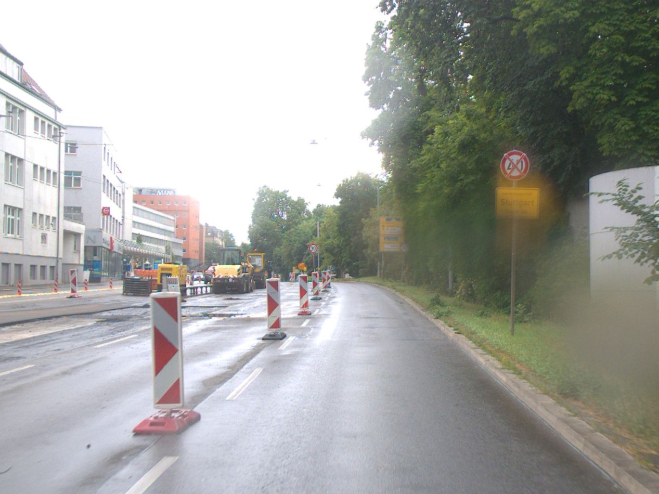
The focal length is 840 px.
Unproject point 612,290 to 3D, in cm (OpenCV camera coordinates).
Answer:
(751, 111, 2183)

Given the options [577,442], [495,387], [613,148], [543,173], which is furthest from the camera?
[543,173]

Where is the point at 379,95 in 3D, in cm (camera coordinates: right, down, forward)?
(406, -1163, 6782)

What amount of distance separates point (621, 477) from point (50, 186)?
73.0 m

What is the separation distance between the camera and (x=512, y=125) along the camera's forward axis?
107 ft

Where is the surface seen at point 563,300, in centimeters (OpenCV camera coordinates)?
(686, 148, 2419)

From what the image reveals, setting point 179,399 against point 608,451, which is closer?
point 608,451

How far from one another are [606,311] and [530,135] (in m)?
10.2

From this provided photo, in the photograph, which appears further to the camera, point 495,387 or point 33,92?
point 33,92

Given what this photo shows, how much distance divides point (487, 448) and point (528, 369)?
437cm

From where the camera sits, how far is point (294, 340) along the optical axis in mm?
17513

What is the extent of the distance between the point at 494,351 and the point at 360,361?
2269mm

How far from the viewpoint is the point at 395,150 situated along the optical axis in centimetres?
6421

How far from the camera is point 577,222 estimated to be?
1053 inches

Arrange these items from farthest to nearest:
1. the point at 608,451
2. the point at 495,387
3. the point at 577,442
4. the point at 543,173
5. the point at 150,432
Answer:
the point at 543,173
the point at 495,387
the point at 150,432
the point at 577,442
the point at 608,451

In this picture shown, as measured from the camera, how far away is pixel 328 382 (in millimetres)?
11460

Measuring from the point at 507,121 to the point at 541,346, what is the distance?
18.2m

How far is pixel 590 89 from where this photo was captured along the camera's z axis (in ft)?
71.5

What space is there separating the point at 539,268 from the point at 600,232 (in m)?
4.21

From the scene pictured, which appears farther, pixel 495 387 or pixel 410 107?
pixel 410 107

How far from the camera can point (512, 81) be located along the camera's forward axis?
85.6 ft

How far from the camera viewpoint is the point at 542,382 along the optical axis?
988 cm

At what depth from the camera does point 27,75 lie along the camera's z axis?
3016 inches
